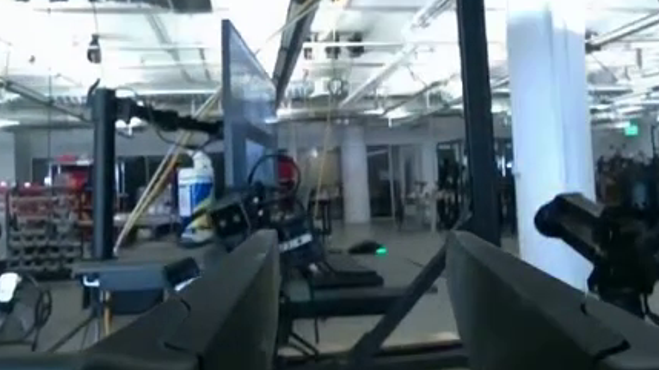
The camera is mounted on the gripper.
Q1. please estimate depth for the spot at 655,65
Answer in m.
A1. 4.727 metres

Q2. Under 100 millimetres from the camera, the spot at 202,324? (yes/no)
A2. yes

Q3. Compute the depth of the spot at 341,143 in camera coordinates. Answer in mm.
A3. 4582 millimetres

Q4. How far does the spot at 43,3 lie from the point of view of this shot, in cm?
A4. 366.2 centimetres

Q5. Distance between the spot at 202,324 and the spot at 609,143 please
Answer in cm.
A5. 554.8 centimetres

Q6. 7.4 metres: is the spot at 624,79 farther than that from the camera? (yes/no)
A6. no

